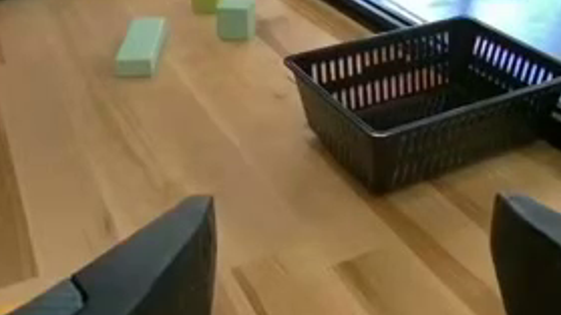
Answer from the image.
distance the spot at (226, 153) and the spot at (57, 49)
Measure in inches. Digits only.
9.5
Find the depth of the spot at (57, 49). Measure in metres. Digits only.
0.581
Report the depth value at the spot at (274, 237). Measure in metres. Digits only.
0.362
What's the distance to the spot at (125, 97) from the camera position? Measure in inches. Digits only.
19.8
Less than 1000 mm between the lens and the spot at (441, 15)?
No
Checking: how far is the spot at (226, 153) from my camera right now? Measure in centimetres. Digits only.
43.2
